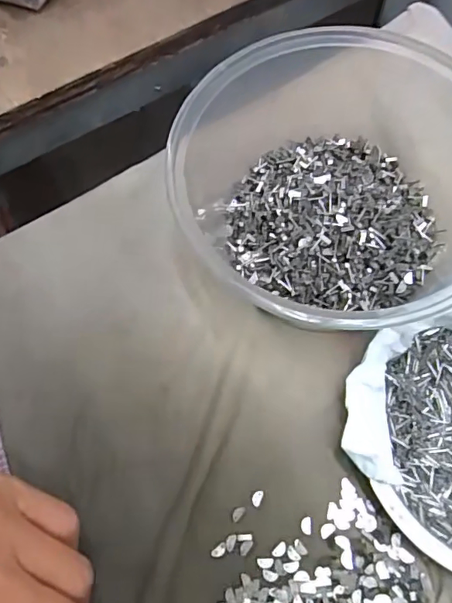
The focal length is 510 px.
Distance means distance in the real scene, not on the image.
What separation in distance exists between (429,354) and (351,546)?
0.092m

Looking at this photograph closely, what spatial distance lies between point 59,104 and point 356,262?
0.189m

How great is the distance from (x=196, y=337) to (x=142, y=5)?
19.5 centimetres

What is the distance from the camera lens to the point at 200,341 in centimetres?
25.0

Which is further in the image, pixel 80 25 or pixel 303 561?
pixel 80 25

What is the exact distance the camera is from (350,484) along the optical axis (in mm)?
221

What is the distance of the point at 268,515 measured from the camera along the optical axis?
0.220 meters

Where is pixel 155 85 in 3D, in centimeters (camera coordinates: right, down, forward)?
(-4.8, -14.6, 33.8)

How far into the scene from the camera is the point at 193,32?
0.956ft

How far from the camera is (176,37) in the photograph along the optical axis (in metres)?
0.288

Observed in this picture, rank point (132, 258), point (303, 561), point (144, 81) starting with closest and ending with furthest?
point (303, 561) < point (132, 258) < point (144, 81)

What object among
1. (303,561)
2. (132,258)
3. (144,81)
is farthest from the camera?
(144,81)

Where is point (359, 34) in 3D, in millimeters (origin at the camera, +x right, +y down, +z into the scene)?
(59, -118, 217)

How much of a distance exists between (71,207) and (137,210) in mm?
42

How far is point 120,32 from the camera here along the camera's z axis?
0.281m

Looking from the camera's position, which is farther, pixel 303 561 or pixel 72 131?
pixel 72 131

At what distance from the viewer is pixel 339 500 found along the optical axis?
0.219 m

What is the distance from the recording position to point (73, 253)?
0.280m

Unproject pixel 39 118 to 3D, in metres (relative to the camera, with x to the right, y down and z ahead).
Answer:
(-0.106, -0.104, 0.289)

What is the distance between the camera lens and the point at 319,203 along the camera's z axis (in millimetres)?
242

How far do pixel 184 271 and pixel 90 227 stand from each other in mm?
65

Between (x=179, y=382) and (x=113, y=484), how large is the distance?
5.2 centimetres

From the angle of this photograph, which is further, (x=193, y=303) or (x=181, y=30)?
(x=181, y=30)
